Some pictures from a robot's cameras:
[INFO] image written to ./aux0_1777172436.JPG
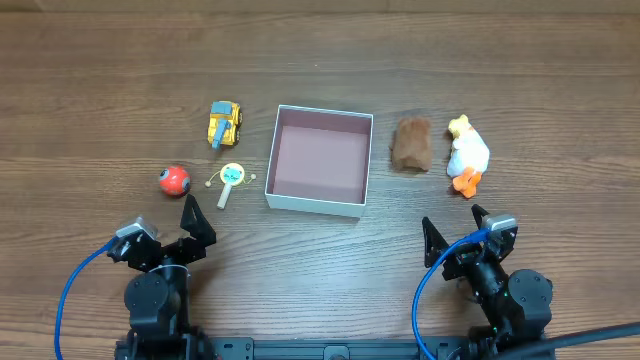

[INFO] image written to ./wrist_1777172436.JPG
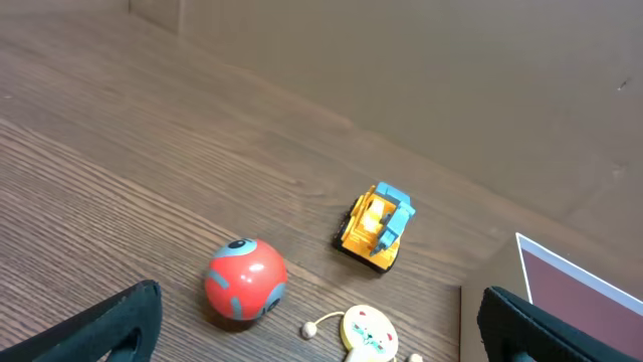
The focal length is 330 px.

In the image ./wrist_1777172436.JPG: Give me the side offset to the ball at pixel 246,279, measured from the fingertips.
5.3 centimeters left
